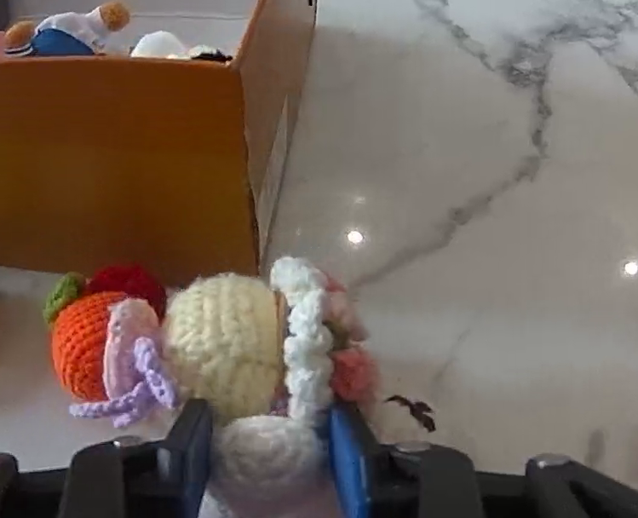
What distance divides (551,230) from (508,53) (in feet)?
0.490

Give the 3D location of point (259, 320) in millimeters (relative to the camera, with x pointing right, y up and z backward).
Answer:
(-12, -12, -129)

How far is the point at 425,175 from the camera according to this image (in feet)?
1.049

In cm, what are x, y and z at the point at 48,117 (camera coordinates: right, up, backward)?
(-9.0, 4.8, -19.7)

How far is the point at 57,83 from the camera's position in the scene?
0.185 metres

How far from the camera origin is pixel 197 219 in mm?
233

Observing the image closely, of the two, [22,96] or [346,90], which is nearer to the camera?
[22,96]

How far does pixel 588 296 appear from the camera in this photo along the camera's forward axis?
0.912 ft

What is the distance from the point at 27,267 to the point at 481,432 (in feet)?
0.688

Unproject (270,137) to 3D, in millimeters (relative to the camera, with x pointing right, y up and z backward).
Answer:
(-19, 48, -249)

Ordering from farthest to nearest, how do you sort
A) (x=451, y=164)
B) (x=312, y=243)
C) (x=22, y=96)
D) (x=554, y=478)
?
(x=451, y=164), (x=312, y=243), (x=22, y=96), (x=554, y=478)

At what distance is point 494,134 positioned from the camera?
1.120ft

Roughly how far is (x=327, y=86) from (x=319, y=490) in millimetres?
286

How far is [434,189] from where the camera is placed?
0.314 m

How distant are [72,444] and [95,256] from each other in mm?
79

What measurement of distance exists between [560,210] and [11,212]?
0.842 feet

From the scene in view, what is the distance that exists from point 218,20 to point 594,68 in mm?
252

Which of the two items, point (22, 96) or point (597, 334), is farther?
point (597, 334)

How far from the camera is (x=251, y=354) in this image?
0.404 feet

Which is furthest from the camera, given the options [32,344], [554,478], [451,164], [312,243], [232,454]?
[451,164]

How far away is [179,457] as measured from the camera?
97 mm

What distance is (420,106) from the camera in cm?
35.3

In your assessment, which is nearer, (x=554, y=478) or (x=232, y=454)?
(x=554, y=478)
